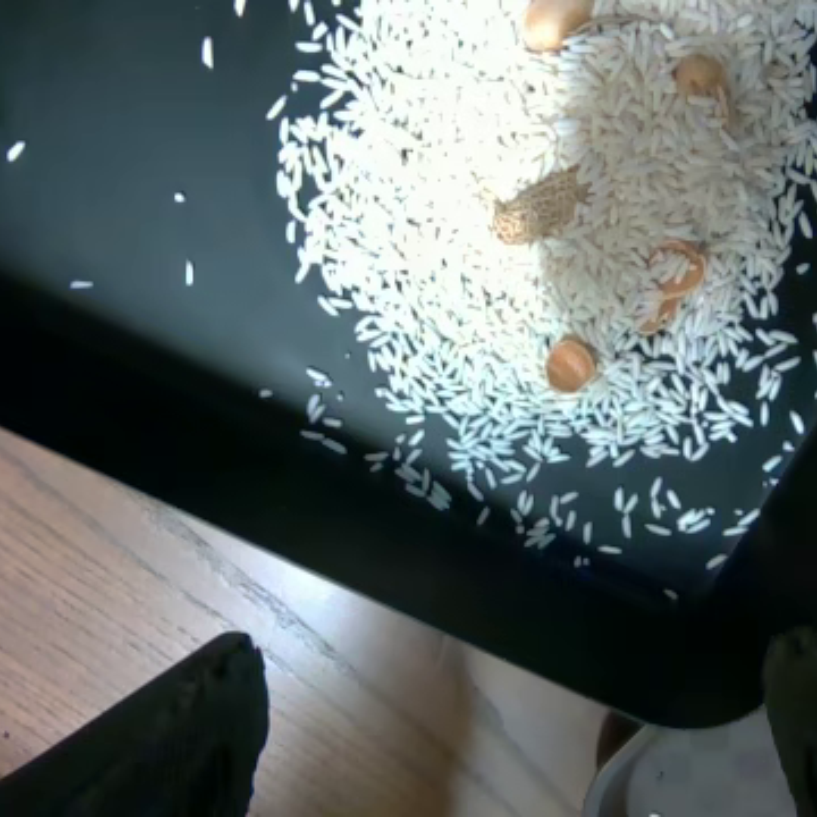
Robot, how far forward along the gripper's pointing direction is the black tray @ (112,377) from your fingertips? Answer in metres.
Around 0.11 m
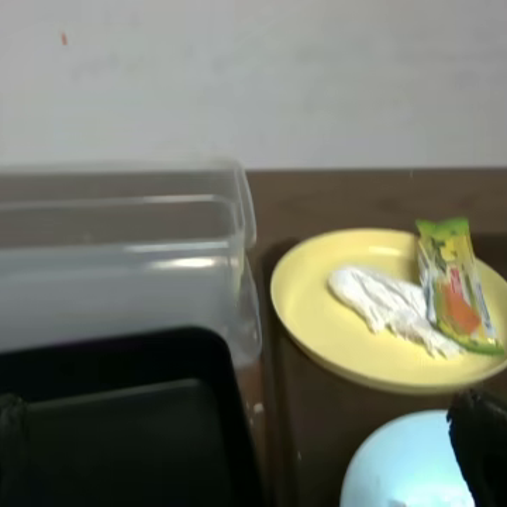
Robot, how far forward along the gripper's pointing direction is the pale yellow plate @ (382,361) from your fingertips? Answer in metres.
Around 0.18 m
